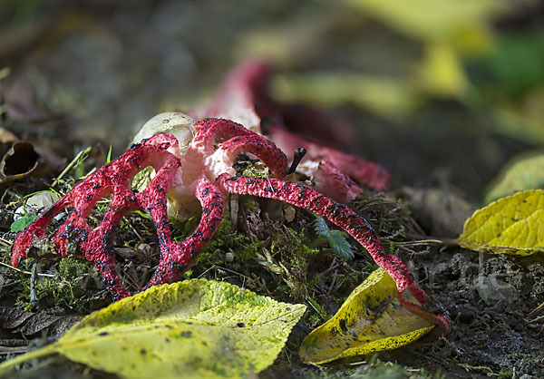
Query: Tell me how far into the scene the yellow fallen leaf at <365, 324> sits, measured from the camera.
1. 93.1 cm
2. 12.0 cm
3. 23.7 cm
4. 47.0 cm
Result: 3.
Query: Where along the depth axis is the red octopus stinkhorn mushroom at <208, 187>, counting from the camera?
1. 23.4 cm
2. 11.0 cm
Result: 1.
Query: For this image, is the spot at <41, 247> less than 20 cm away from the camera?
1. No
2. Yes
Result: 1.
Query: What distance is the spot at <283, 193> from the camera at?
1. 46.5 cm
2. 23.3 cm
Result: 2.
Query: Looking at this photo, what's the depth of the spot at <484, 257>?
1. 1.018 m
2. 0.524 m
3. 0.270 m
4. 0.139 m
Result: 3.
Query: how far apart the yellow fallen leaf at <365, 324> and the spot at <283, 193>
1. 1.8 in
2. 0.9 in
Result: 1.
